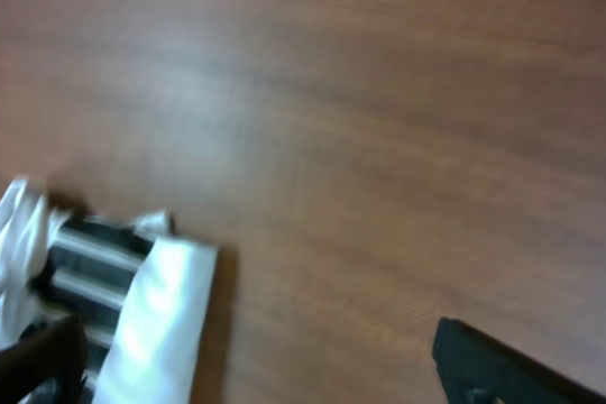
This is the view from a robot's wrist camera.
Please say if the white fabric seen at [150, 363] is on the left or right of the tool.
For the white fabric seen at [150, 363], it's left.
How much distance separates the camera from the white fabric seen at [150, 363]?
0.282 m.
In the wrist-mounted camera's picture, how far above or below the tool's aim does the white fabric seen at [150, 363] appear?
Moving 0.161 m down aligns it.
